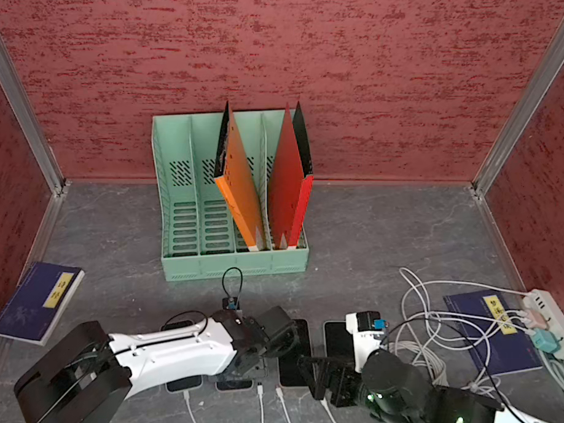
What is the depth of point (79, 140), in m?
1.161
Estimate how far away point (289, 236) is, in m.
0.967
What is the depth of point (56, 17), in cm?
91.2
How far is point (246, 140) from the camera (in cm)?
105.9
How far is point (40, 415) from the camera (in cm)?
46.0
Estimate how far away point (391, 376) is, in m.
0.565
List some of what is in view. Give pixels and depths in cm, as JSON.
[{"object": "green plastic file organizer", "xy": [200, 237], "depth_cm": 111.3}, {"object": "orange folder", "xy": [233, 177], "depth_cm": 85.8}]
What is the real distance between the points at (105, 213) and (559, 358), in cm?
109.2
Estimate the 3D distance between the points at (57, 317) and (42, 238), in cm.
29.1
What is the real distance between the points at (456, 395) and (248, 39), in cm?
76.6
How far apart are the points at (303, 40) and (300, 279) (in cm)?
52.9
